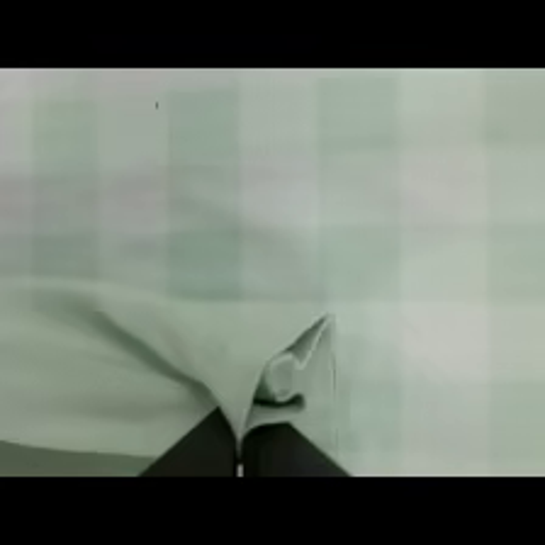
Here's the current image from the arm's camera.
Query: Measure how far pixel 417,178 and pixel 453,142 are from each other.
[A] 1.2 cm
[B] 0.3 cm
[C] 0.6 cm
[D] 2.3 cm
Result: [D] 2.3 cm
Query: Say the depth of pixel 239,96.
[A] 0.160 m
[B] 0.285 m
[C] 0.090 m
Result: [B] 0.285 m
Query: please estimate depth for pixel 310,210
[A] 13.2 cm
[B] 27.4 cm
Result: [B] 27.4 cm
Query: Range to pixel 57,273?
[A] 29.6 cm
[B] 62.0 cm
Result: [A] 29.6 cm
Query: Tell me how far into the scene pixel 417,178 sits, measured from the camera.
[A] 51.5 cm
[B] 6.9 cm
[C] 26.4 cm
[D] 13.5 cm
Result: [C] 26.4 cm
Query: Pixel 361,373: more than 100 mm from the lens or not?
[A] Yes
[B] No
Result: [A] Yes
